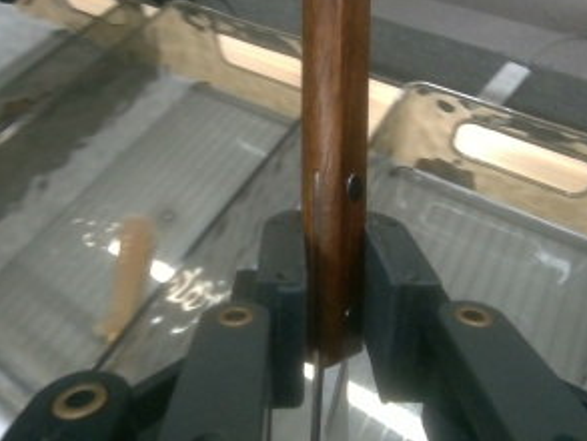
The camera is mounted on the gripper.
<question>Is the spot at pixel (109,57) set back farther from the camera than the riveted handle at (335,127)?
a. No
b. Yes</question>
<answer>b</answer>
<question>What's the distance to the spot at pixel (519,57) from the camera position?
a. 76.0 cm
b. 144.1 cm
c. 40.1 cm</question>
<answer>b</answer>
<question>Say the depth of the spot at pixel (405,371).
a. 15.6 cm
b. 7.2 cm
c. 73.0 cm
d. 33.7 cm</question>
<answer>b</answer>
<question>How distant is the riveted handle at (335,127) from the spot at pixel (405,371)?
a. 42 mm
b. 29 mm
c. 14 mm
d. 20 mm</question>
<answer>a</answer>
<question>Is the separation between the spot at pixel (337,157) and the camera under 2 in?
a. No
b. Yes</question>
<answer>a</answer>
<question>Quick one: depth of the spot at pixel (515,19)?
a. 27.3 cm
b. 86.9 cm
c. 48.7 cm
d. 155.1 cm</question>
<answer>d</answer>
